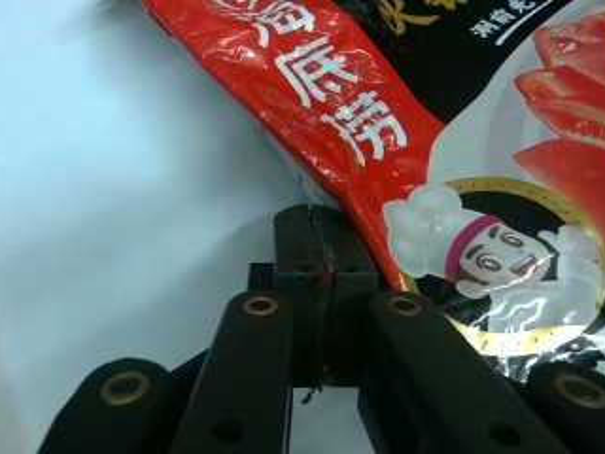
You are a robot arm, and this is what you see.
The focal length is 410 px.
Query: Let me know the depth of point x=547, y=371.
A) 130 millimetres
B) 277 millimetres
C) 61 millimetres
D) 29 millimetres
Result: C
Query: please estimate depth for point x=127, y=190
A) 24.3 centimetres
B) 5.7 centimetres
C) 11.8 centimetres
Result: C
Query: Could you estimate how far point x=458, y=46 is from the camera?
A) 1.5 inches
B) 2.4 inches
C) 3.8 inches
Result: C
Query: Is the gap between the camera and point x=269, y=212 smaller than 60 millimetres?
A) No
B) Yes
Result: A
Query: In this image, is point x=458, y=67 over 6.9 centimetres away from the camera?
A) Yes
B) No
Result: A
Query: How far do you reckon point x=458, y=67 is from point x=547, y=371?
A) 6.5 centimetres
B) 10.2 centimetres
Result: A
